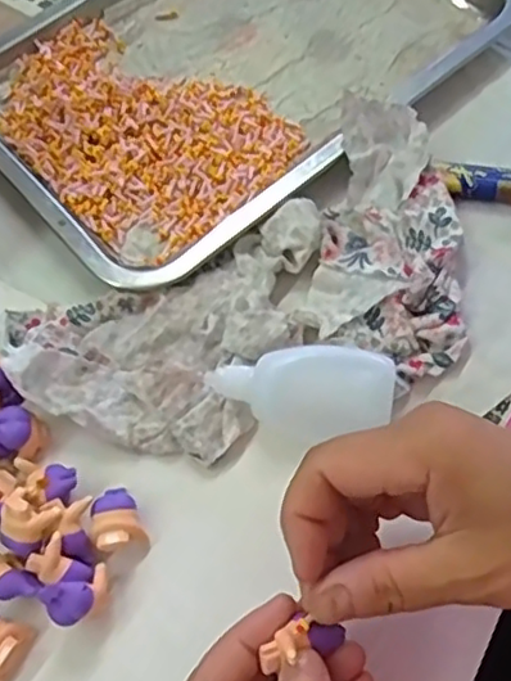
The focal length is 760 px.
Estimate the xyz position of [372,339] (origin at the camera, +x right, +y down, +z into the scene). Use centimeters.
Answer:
(5.7, 0.0, 36.6)

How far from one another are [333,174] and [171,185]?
0.09m

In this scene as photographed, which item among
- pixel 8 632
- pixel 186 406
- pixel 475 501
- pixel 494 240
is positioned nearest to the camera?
pixel 475 501

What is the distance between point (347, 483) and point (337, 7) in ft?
1.13

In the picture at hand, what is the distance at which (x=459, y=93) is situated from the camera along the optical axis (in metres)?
0.45

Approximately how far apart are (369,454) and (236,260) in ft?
0.54

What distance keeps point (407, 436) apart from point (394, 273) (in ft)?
0.44

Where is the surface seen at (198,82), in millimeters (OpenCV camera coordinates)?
(-34, -155, 456)

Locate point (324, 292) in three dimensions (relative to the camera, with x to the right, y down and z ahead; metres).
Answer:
(0.035, -0.024, 0.381)

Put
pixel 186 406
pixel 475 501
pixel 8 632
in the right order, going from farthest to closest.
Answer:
pixel 186 406 > pixel 8 632 > pixel 475 501

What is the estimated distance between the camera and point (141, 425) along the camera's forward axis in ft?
1.17

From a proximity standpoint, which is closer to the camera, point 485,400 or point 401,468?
point 401,468

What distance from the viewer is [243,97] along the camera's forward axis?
0.45 metres

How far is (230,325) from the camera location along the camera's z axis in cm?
37.1

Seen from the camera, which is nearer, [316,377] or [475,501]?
[475,501]

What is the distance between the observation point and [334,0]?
48.6 centimetres

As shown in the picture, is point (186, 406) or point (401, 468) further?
point (186, 406)

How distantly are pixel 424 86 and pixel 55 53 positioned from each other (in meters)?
0.23

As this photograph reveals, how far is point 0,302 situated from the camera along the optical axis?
1.323ft

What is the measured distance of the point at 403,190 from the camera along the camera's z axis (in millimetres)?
400

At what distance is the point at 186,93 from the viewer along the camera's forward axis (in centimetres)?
44.5

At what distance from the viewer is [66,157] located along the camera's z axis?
1.399 feet

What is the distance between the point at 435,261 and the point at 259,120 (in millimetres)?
139
